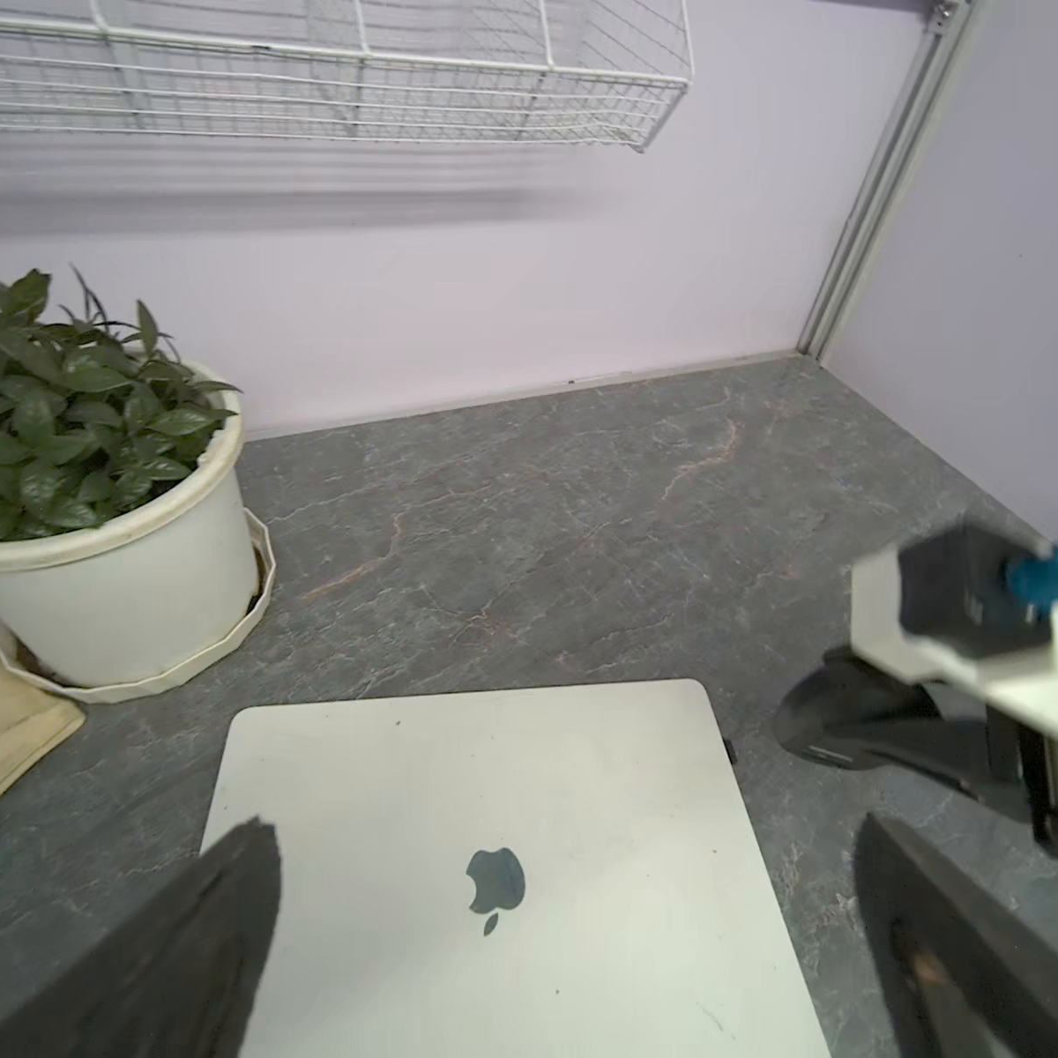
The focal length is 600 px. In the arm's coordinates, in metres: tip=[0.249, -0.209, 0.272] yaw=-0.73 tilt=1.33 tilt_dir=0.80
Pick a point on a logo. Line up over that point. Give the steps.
Logo: pixel (495, 882)
Spot straight below the gripper: below the image
Error right in the image: about 0.004 m
Error up in the image: about 0.085 m
Image right, in the arm's axes = (cos(yaw), sin(yaw)) = (cos(-0.73), sin(-0.73)) = (0.745, -0.667)
Image up, in the arm's axes = (-sin(yaw), cos(yaw)) = (0.667, 0.745)
Move = error right * image right + error up * image up = 0.004 * (0.745, -0.667) + 0.085 * (0.667, 0.745) = (0.060, 0.061) m
New position = tip + move = (0.249, -0.209) + (0.060, 0.061) = (0.309, -0.148) m
Distance to move = sqrt(0.060^2 + 0.061^2) = 0.086 m
Lined up already (within 0.02 m)? 0.086 >= 0.02, so no
